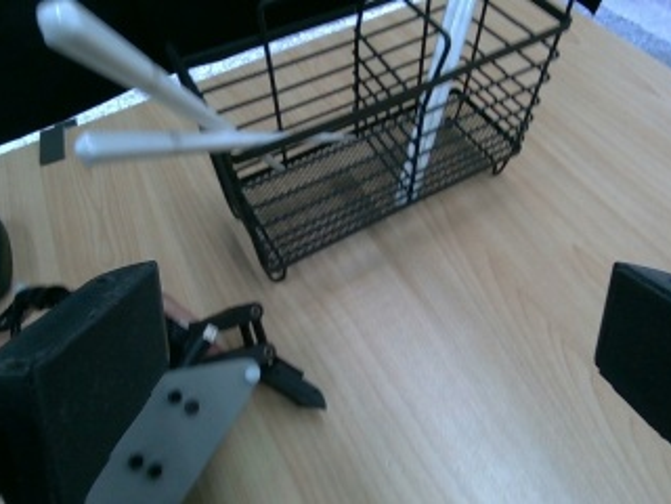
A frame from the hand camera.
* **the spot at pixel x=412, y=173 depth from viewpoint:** 30 centimeters
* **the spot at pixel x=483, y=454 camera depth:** 24 centimeters
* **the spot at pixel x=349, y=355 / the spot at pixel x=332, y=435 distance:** 5 centimeters
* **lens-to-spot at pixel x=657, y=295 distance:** 7 centimeters
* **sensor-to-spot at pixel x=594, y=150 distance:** 36 centimeters
